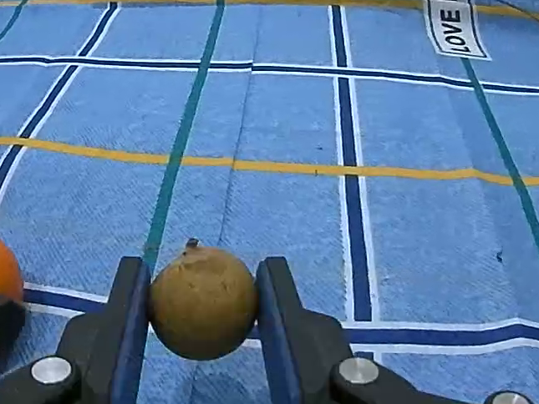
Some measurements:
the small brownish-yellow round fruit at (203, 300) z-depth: 4.2 inches
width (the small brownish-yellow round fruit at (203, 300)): 1.0 inches
